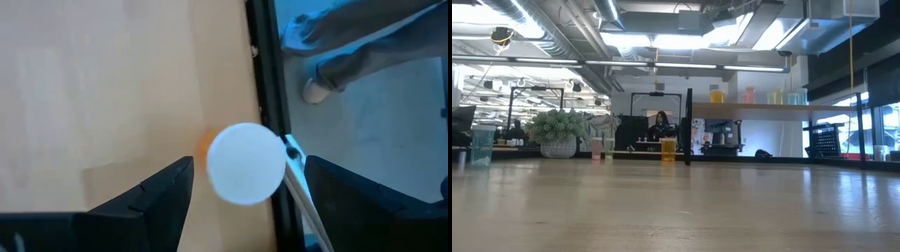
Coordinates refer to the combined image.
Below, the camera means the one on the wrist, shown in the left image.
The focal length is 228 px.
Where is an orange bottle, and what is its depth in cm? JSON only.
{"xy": [244, 162], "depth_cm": 12.1}
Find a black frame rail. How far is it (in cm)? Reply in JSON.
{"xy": [269, 105], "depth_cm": 19.7}
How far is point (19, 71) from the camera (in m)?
0.147
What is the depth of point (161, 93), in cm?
17.4
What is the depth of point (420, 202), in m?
0.064
